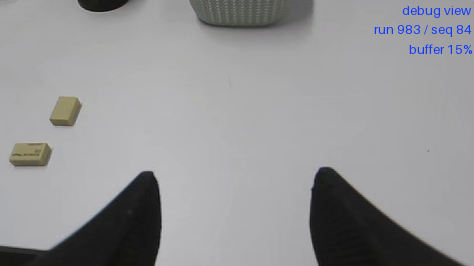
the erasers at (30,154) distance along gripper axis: 24 cm.
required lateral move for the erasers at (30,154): Left.
